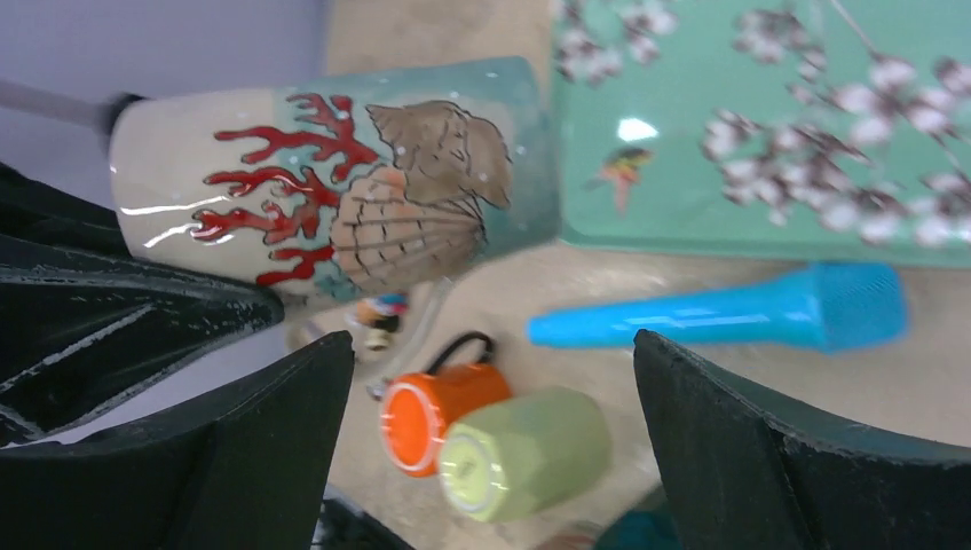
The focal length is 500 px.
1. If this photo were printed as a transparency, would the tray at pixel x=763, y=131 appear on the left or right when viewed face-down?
Left
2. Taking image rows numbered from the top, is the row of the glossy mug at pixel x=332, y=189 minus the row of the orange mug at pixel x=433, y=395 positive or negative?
Negative
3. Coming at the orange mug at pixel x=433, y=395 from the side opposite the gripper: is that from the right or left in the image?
Left
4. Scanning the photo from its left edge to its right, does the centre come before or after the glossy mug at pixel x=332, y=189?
After
